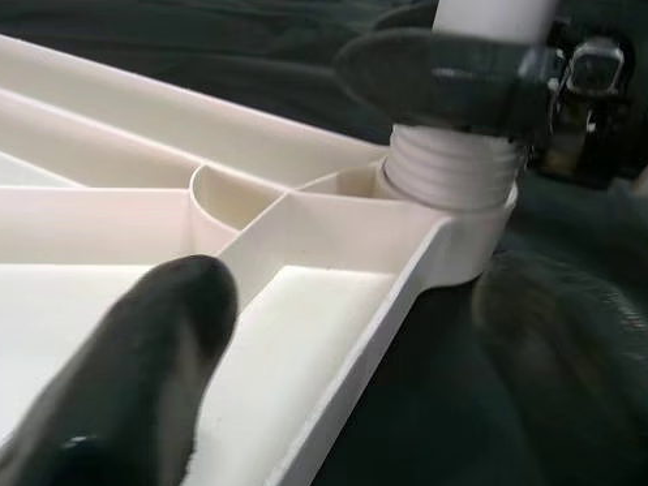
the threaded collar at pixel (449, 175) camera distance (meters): 0.17
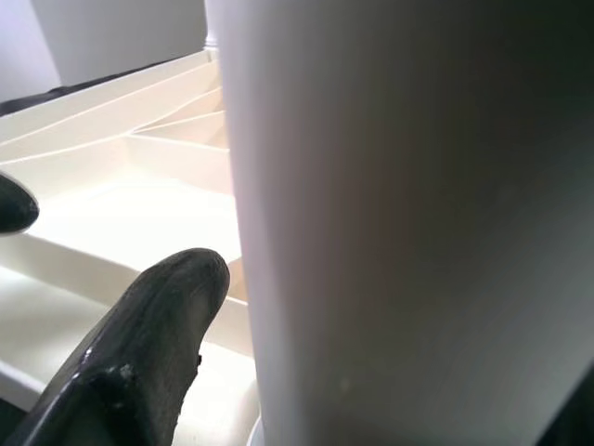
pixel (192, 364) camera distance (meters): 0.08
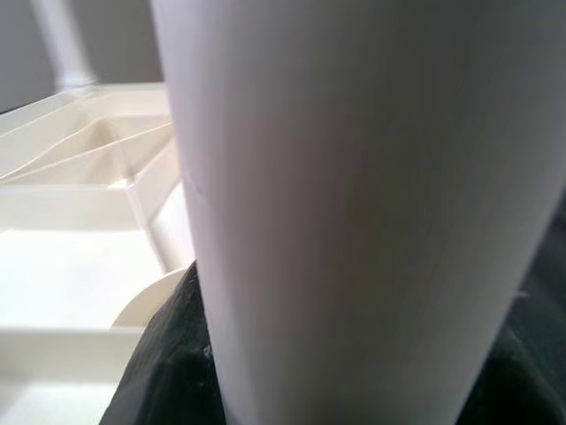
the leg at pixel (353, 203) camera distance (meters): 0.05
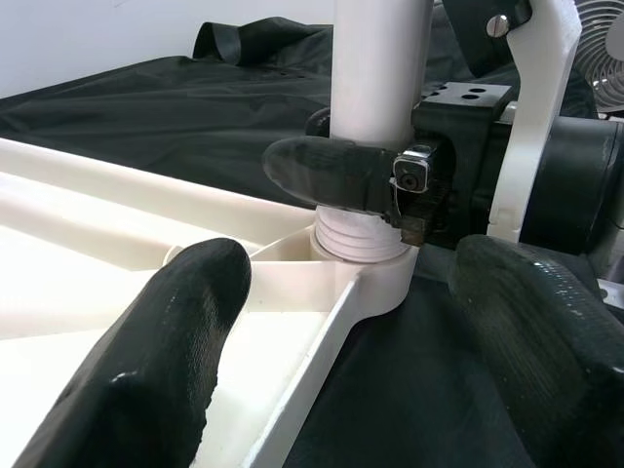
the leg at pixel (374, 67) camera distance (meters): 0.13
